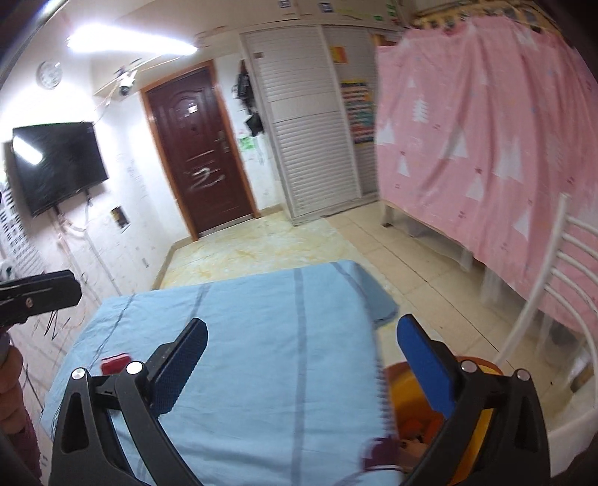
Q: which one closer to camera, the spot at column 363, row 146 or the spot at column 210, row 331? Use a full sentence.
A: It looks like the spot at column 210, row 331 is nearer.
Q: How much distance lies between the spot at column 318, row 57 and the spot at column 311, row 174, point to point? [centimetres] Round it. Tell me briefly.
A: I'd say 120 cm.
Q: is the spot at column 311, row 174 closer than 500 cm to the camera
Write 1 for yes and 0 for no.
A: 1
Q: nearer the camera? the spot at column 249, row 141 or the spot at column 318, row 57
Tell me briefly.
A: Going with the spot at column 318, row 57.
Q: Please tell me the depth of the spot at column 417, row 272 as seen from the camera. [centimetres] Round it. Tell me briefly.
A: The spot at column 417, row 272 sits about 133 cm away.
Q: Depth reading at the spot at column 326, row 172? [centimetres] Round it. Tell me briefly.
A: Approximately 212 cm.
